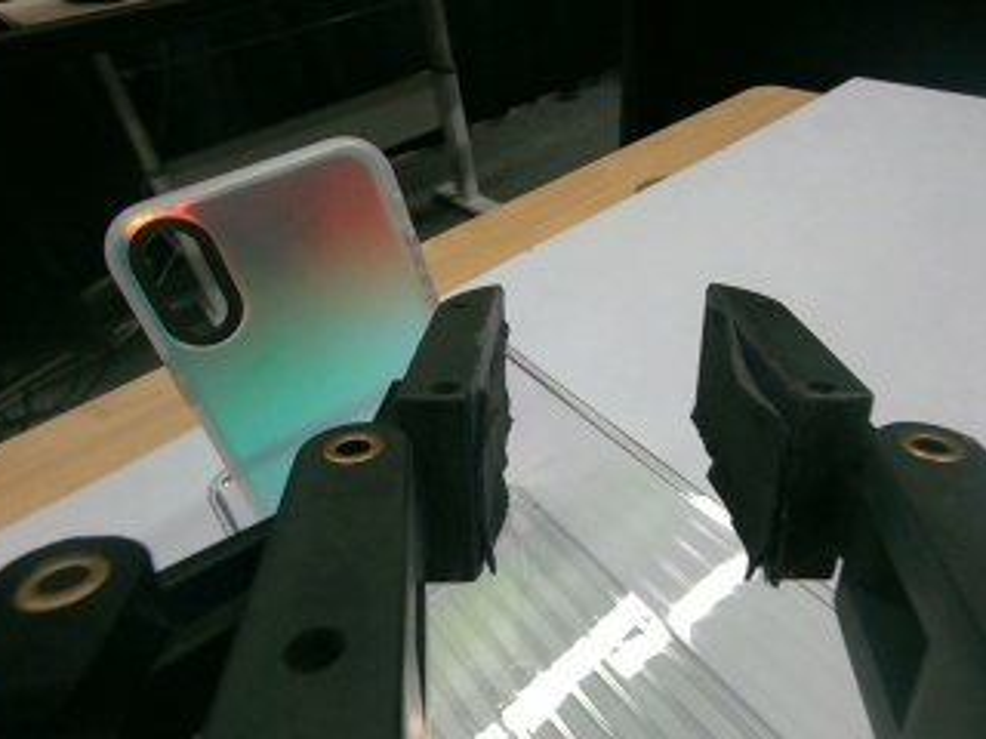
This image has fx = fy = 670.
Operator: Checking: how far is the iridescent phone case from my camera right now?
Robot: Roughly 176 millimetres from the viewpoint.
